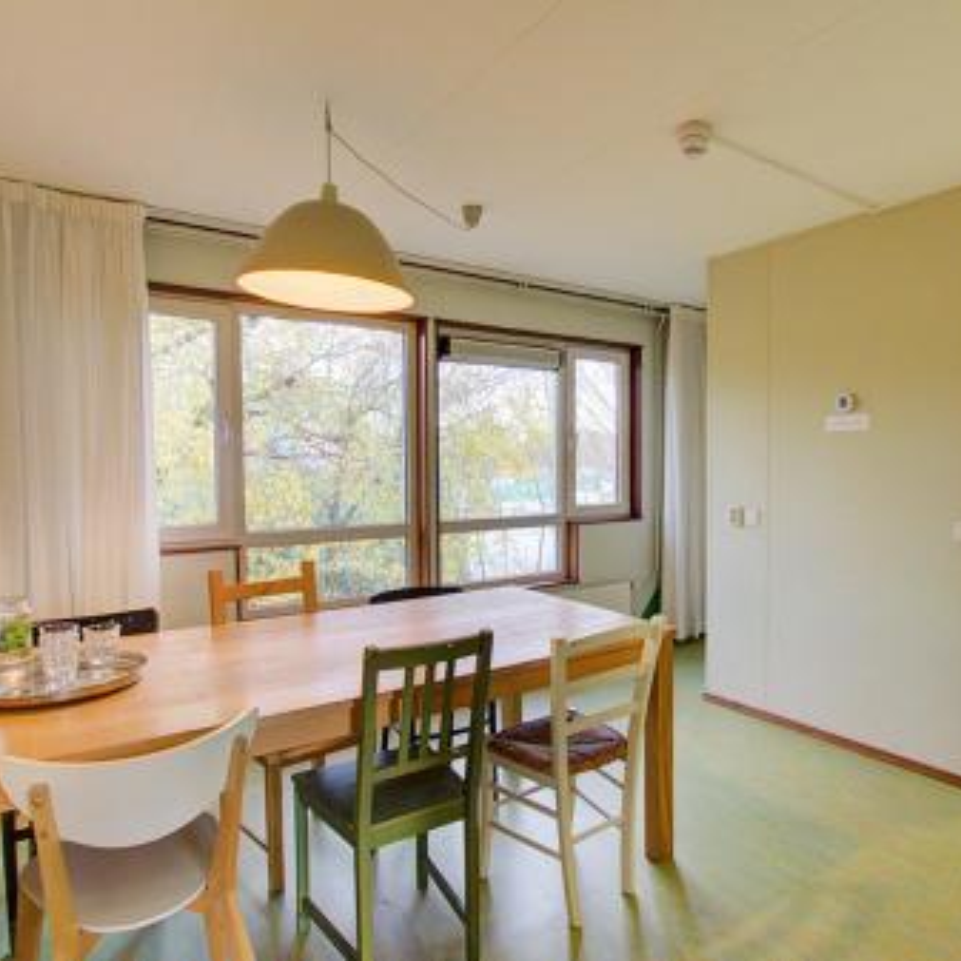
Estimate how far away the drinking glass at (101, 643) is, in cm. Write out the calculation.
Endpoints: (101, 621), (100, 667)
Actual size ~ 12.7 cm
Apparent size = sqrt((101 - 100)**2 + (667 - 621)**2) = 46 px
Focal length ~ 720 px
Depth = focal length * actual size / apparent size = 720 * 12.7 / 46 = 198.8 cm
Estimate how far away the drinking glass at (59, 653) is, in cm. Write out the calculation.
Endpoints: (59, 621), (59, 692)
Actual size ~ 18.5 cm
Apparent size = 692 - 621 = 71 px
Depth = focal length * actual size / apparent size = 720 * 18.5 / 71 = 187.6 cm
